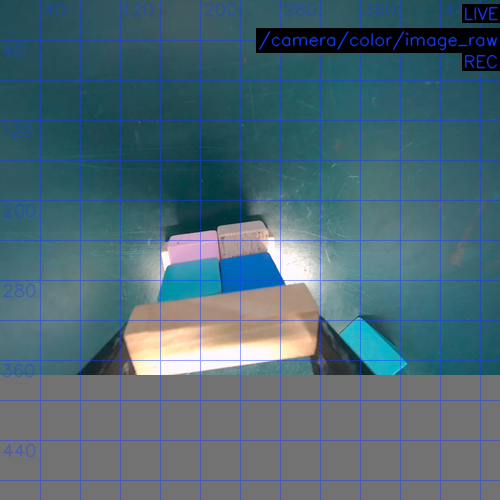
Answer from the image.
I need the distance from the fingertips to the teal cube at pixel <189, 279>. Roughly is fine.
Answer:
27 mm
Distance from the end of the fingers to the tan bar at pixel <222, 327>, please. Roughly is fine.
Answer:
19 mm
